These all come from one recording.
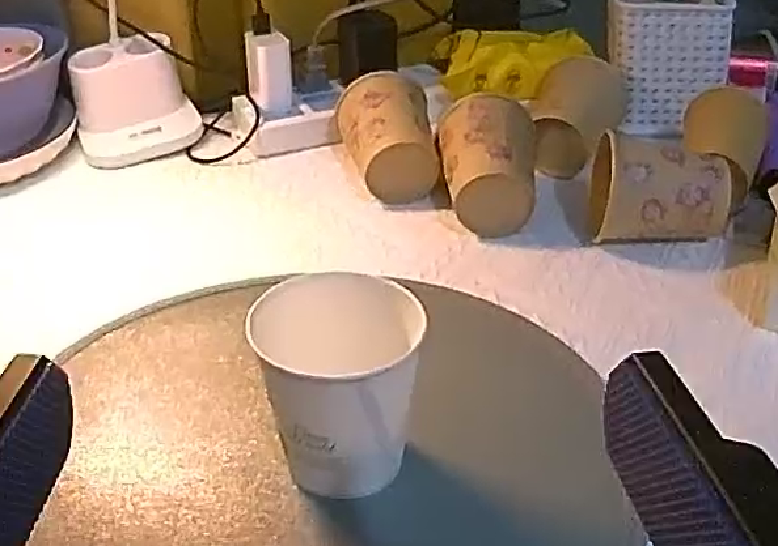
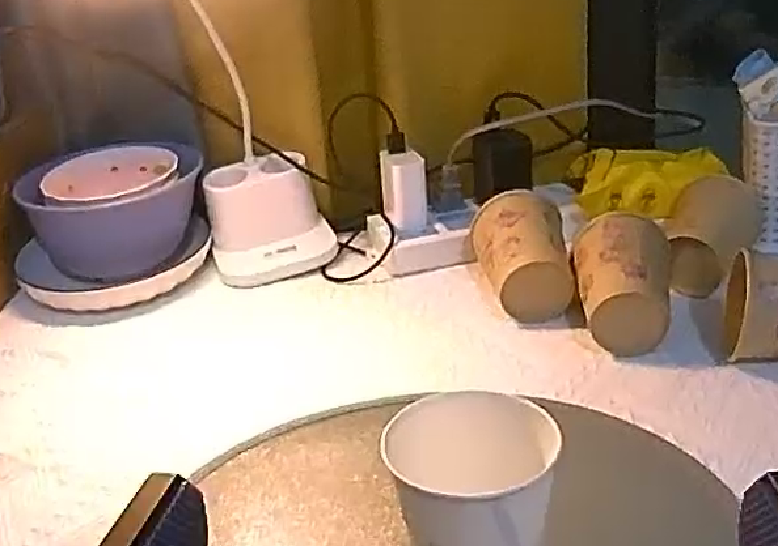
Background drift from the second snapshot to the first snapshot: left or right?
Left
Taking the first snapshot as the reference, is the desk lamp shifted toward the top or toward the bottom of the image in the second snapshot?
Toward the bottom
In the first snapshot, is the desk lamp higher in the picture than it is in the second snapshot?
Yes
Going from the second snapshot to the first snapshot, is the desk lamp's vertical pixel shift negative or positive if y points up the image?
Positive
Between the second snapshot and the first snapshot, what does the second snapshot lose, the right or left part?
Right
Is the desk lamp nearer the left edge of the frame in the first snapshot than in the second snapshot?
Yes
